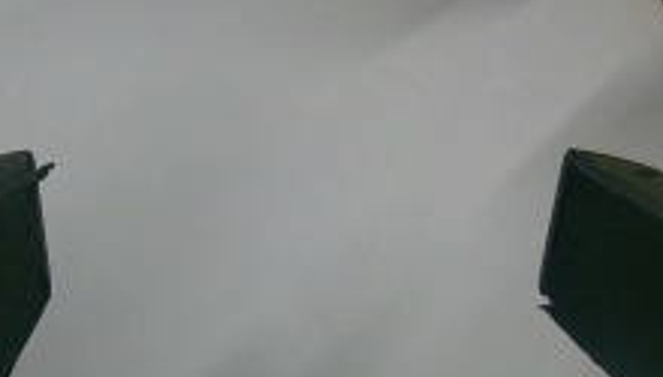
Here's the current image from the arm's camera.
Measure the straight-line distance from the surface at [492, 95] to the surface at [643, 324]. 0.144 m
Distance of the surface at [345, 200] from the lens? 0.180 m
How distant is the surface at [336, 221] from the surface at [595, 88]? 0.118 m
